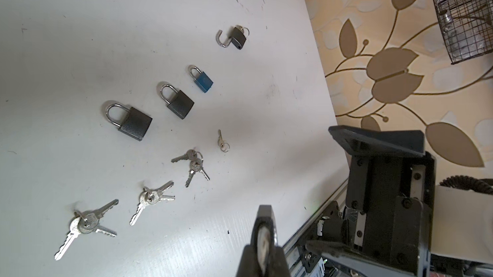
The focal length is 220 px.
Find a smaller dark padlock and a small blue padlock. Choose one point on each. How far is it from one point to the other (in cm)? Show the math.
Smaller dark padlock: at (181, 104), depth ~ 33.0 cm
Small blue padlock: at (203, 81), depth ~ 36.6 cm
Gap in the image plane ~ 4.6 cm
Depth gap = 36.6 - 33.0 = 3.6 cm
Straight-line distance = sqrt(gap in the image plane**2 + depth gap**2) = sqrt(4.6**2 + 3.6**2) = 5.8 cm
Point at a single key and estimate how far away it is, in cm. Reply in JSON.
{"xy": [221, 140], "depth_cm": 38.2}
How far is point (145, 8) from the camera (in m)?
0.328
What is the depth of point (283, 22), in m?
0.594
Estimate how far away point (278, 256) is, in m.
0.085
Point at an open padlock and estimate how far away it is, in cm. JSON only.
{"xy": [236, 37], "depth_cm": 44.0}
